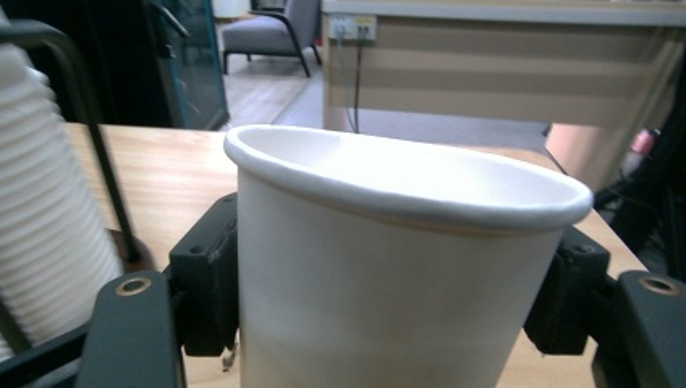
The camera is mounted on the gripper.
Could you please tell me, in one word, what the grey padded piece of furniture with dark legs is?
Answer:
Chair
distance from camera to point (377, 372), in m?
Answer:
It's roughly 0.06 m from the lens.
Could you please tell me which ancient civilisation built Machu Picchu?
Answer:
Machu Picchu was built by the Inca civilisation.
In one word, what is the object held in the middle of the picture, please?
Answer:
Cup
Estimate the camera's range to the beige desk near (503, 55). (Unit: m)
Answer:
Roughly 1.25 m from the viewpoint.
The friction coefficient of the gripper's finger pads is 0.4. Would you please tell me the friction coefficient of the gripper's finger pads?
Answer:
It is 0.4
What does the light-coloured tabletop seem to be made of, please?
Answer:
Wood or wood laminate
